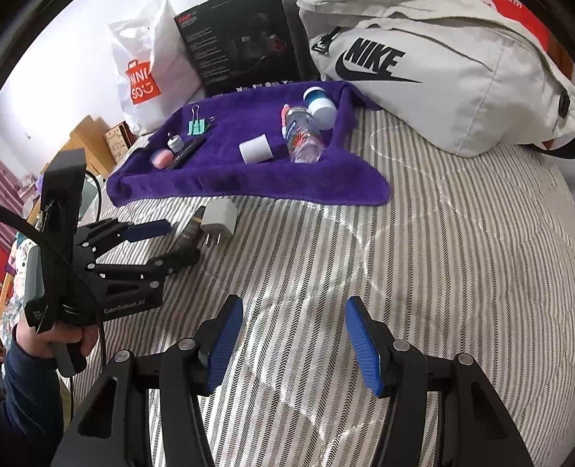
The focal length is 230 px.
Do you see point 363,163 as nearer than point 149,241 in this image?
Yes

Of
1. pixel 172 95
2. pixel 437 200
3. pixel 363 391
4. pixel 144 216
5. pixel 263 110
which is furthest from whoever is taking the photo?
pixel 172 95

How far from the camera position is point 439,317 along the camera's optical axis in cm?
12.9

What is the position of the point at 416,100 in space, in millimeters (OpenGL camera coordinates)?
(141, 149, -193)

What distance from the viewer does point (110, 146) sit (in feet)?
2.26

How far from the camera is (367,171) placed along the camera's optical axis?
0.606 feet

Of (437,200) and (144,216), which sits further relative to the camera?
(144,216)

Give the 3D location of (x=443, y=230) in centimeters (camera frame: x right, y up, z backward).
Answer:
(13.3, 0.3, -16.3)

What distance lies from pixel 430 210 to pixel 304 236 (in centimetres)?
11.7

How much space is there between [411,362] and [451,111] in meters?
0.23

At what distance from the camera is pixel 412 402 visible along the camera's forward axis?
0.04m

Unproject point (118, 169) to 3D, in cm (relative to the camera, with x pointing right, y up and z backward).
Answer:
(-27.8, 10.7, -29.2)

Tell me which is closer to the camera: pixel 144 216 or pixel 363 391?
pixel 363 391

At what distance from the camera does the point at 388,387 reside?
58 millimetres

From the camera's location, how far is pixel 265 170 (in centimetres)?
19.8

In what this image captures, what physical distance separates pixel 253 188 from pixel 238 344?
0.14m

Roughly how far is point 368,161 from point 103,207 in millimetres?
461

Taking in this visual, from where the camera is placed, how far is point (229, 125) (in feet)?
1.09

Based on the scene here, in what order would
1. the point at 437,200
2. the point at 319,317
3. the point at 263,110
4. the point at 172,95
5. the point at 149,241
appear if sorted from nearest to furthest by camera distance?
the point at 319,317 → the point at 437,200 → the point at 149,241 → the point at 263,110 → the point at 172,95

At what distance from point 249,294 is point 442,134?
0.26 m

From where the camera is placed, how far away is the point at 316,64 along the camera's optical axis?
0.31m

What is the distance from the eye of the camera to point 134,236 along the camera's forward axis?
0.671ft

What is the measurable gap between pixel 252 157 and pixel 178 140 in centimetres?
17.4
